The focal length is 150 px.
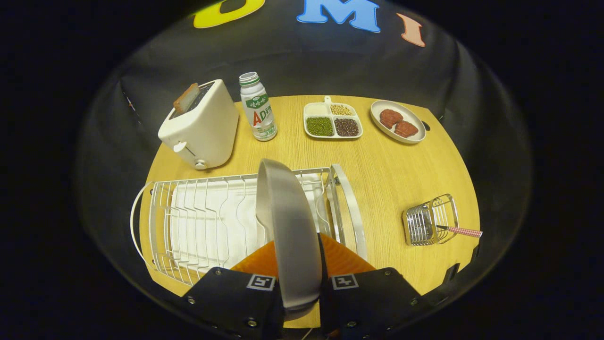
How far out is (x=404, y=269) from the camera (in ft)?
0.715

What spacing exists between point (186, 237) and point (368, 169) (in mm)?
459

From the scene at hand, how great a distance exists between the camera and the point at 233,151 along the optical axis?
35.7 centimetres

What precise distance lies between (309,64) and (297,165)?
1.531 feet

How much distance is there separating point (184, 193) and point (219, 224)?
0.134 metres

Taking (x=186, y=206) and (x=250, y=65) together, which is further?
(x=250, y=65)

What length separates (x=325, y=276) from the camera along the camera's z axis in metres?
0.072

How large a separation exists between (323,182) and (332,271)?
24.2 centimetres

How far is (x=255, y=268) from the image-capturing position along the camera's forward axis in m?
0.077

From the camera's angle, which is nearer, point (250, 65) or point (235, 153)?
point (235, 153)

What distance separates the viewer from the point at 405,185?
12.45 inches

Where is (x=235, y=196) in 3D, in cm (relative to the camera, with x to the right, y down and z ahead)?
(-14.5, 4.7, 29.1)

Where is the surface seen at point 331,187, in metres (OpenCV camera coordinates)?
(0.041, 0.020, 0.247)

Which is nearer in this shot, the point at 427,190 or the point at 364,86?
the point at 427,190

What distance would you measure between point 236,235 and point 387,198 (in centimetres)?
32.4

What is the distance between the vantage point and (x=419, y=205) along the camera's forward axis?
0.858ft

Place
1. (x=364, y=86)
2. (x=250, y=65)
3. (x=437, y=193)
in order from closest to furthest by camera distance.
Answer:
1. (x=437, y=193)
2. (x=250, y=65)
3. (x=364, y=86)

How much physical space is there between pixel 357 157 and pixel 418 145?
23.4 cm

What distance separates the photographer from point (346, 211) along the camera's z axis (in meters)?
0.288

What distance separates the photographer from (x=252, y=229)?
262 millimetres

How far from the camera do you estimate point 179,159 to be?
344mm

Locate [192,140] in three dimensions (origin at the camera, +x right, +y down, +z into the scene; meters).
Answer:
(-0.209, -0.074, 0.220)

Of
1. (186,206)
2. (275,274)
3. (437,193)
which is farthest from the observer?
(437,193)
